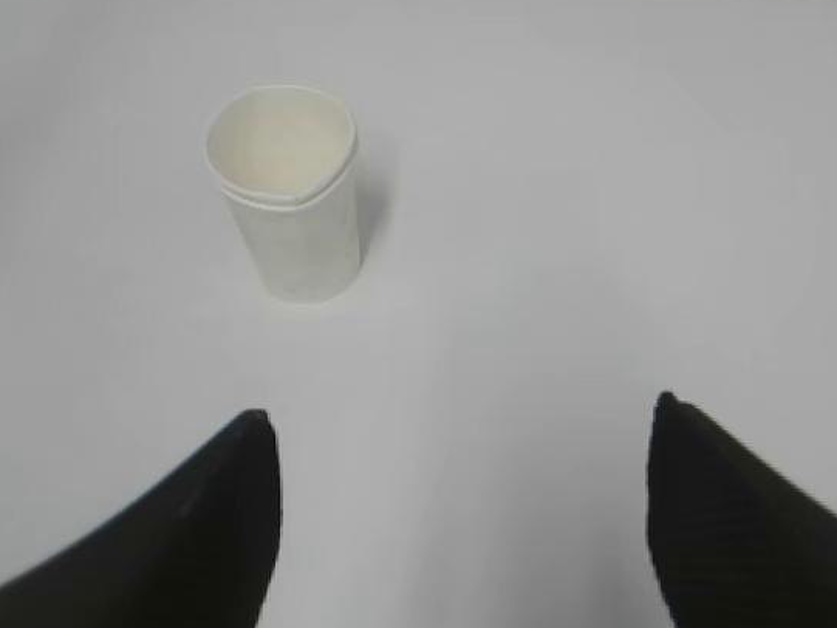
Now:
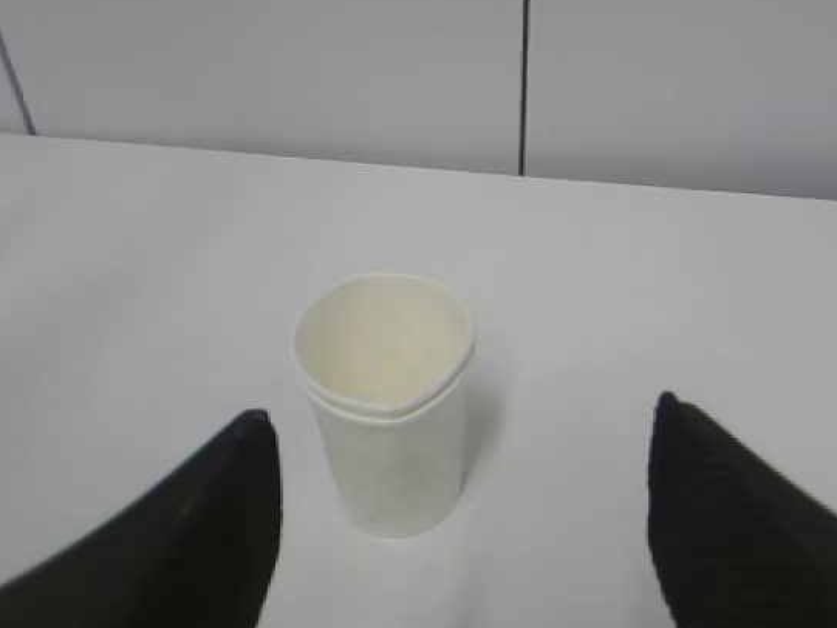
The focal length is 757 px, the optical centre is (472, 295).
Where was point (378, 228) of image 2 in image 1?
[264, 29]
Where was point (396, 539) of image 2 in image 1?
[312, 301]
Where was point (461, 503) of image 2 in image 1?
[363, 270]
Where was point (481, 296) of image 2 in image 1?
[368, 93]
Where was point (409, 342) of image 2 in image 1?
[303, 141]
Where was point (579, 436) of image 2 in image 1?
[456, 211]
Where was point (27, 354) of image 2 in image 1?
out of view
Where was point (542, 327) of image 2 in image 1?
[423, 119]
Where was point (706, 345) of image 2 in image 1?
[562, 126]
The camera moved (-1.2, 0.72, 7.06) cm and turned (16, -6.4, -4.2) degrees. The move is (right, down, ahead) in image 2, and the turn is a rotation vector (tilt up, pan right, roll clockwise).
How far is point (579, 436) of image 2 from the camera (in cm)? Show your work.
In image 1: (456, 211)
Lens distortion: small
Without the rotation = (456, 211) rotated by (-16, 6.4, 4.2) degrees = (540, 426)
Shift in x = 540 - 579 = -39 px
Pixels from centre = 540 - 472 = 68 px
Depth = (focal length · move right - pixels from centre · move ahead) / shift = (757 · (-1.2) - 68 · 7.06) / (-39) = (-908.4 - 480.08) / (-39) = -1388.48 / (-39) = 35.6 cm
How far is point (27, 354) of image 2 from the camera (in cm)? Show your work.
In image 1: out of view, so can't triangulate
Estimated depth ≈ 40.8 cm
